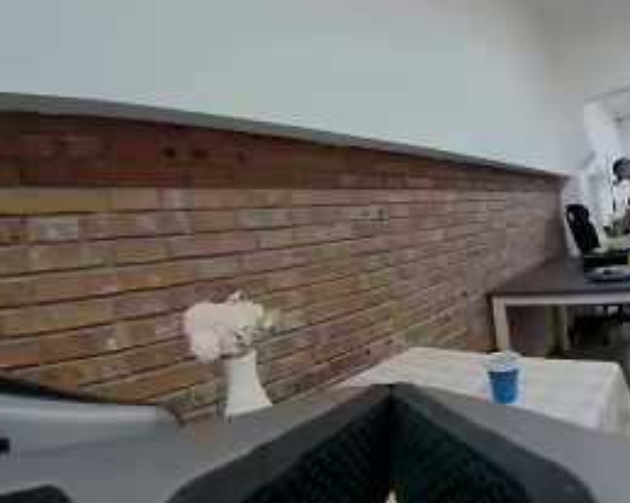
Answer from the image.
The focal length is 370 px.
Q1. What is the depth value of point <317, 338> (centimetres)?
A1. About 111.6 centimetres.

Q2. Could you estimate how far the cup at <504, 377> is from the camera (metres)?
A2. About 0.635 metres.

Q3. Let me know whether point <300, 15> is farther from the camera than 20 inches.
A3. Yes.

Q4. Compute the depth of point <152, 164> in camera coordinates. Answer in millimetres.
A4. About 856 millimetres.

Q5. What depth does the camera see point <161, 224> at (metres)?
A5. About 0.868 metres.

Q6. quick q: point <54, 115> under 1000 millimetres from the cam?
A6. Yes.

